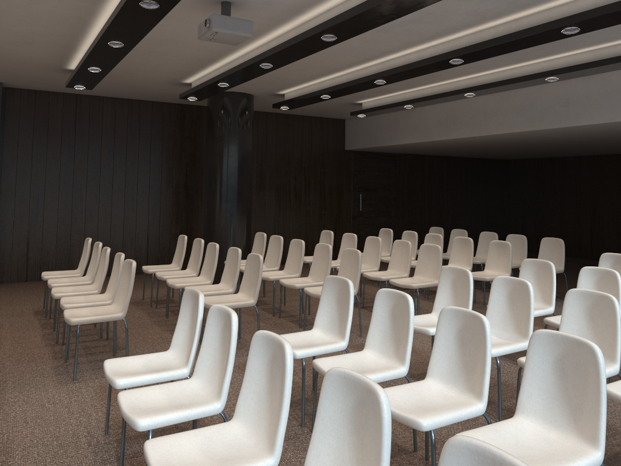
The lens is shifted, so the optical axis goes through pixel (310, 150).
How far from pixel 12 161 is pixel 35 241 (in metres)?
1.37

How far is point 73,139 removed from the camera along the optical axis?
9.11 meters

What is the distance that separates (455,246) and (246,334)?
358 centimetres

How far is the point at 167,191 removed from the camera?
988cm

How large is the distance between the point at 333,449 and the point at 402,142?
28.2ft

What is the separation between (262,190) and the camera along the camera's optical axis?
35.6 ft

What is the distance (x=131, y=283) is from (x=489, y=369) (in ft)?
10.1

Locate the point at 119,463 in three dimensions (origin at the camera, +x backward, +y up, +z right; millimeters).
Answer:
(-2822, -1658, -1013)

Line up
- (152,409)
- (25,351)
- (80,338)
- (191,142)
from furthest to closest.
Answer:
1. (191,142)
2. (80,338)
3. (25,351)
4. (152,409)

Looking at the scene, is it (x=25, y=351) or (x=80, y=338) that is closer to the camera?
(x=25, y=351)

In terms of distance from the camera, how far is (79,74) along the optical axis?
654 cm

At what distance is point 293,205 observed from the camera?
1122 cm

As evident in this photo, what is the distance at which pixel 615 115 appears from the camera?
6.74m

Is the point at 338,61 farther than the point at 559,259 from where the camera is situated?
No

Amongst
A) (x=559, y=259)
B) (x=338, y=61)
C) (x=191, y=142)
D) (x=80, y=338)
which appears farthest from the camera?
(x=191, y=142)

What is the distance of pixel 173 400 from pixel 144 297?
515cm

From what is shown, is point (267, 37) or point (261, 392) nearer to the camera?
point (261, 392)

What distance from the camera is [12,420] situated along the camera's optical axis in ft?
11.6

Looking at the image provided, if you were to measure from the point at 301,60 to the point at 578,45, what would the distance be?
3.14 m

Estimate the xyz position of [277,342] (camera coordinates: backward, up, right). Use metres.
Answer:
(-2.34, -0.84, -0.15)

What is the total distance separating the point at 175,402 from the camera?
272 cm

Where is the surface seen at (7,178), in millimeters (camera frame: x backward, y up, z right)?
(-8578, -439, -4889)

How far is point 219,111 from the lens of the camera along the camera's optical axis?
345 inches
